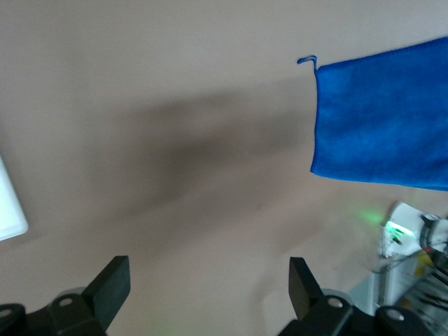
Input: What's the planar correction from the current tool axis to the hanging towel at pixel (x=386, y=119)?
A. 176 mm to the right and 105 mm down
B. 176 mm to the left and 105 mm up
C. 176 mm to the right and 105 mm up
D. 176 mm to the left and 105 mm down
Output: C. 176 mm to the right and 105 mm up
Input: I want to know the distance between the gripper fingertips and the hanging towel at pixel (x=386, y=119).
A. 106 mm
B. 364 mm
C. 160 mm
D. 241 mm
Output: D. 241 mm
